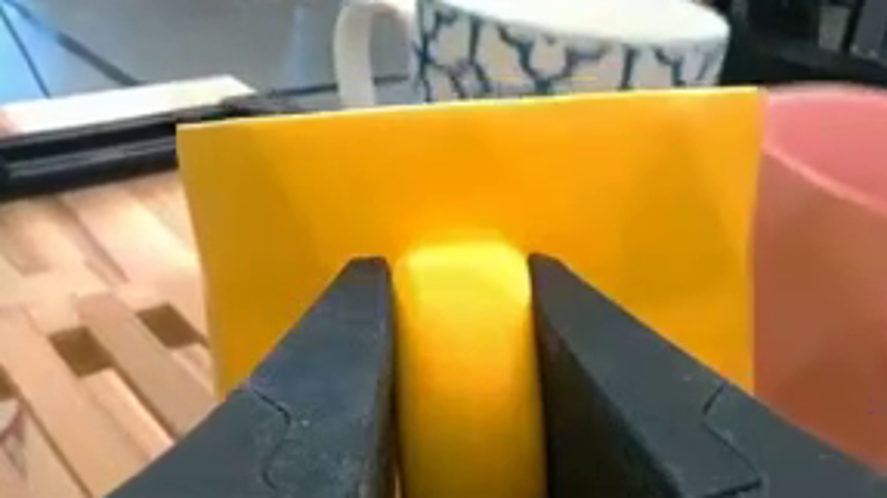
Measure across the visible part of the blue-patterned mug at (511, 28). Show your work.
Physical size: about 11.2 cm
Endpoints: (336, 39), (719, 16)
Apparent size = sqrt((719 - 336)^2 + (39 - 16)^2) = 384 px
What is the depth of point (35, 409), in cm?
25.2
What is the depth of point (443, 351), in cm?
8.8
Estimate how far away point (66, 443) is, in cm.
24.1
